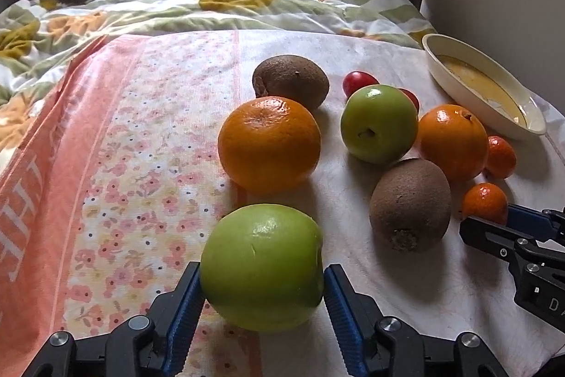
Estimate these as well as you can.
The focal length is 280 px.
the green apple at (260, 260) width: 44 mm
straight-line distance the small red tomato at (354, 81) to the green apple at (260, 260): 184 mm
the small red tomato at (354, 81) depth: 212 mm
